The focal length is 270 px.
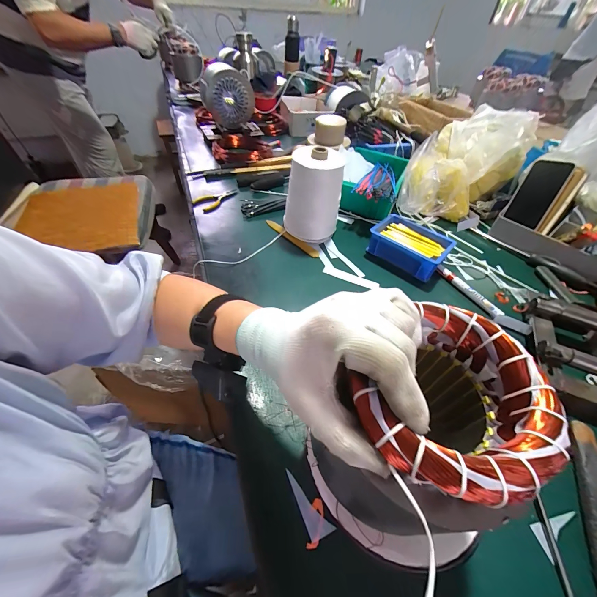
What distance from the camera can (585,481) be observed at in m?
0.300

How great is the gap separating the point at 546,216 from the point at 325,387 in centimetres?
66.6

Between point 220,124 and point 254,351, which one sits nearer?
point 254,351

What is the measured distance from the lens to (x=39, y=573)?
0.159 meters

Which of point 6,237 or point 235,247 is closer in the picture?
point 6,237

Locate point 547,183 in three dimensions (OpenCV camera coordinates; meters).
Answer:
(0.517, -0.239, 0.553)

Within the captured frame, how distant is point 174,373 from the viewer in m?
0.699

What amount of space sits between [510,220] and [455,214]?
11.1cm

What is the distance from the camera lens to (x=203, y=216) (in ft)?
2.083

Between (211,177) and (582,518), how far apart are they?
929 millimetres

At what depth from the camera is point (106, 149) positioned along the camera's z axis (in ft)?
4.347

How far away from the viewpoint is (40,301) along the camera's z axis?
20.3cm

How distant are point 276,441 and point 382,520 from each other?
0.137m

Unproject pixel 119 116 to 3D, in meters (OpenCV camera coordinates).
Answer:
(-1.306, -1.331, 1.948)

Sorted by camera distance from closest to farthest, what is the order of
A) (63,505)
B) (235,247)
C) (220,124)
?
(63,505), (235,247), (220,124)

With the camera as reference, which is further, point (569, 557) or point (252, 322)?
point (569, 557)

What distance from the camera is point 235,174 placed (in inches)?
30.72

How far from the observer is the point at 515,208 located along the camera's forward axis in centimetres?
58.5

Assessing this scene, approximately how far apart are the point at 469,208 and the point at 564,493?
1.937 ft

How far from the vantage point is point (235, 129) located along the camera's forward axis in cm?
91.2

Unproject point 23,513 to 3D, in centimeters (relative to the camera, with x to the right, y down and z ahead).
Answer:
(-16.2, 12.6, 15.6)

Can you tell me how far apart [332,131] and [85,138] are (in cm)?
129.9

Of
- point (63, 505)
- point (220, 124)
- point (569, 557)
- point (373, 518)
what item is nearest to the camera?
point (63, 505)
